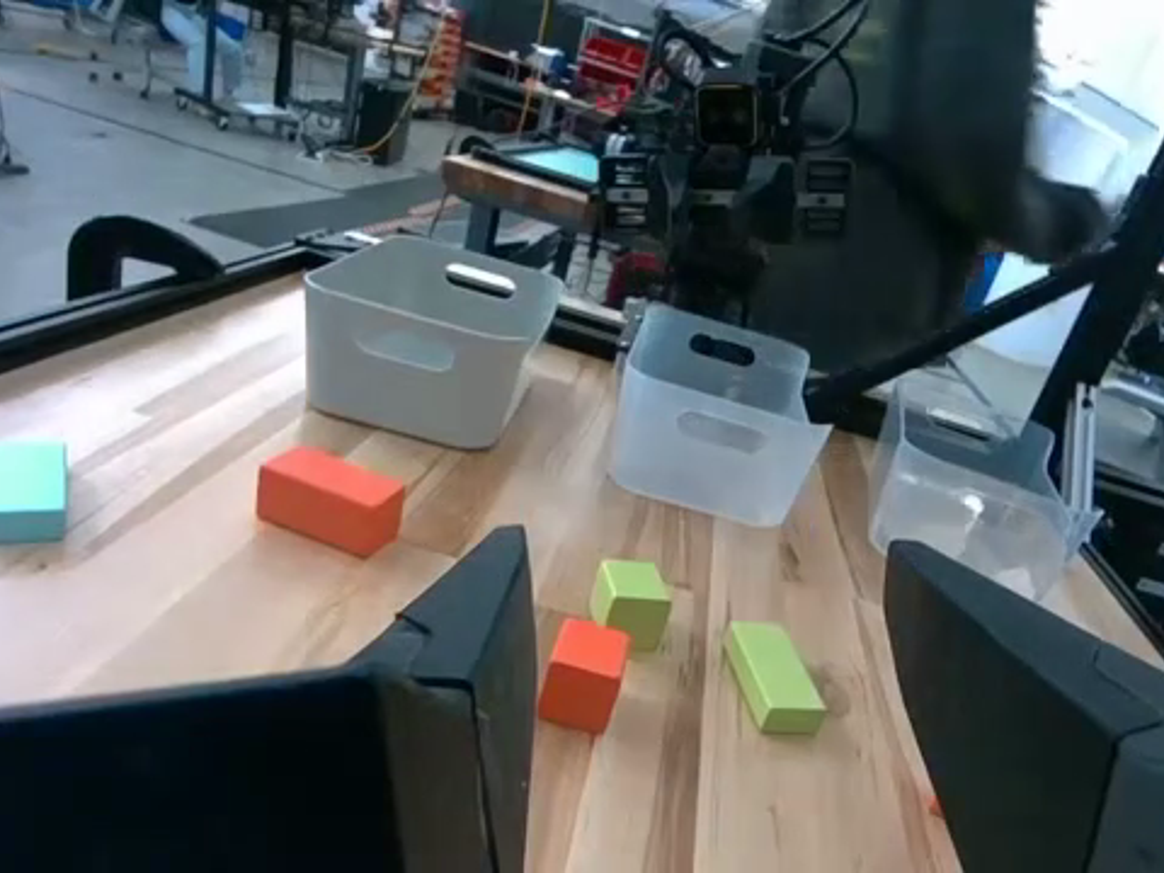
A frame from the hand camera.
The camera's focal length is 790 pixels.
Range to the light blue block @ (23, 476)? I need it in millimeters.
334 millimeters
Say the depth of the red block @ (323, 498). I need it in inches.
14.6 inches
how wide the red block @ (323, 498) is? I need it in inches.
1.5 inches
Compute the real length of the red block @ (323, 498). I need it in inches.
2.7 inches
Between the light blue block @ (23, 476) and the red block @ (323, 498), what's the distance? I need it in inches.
4.7 inches
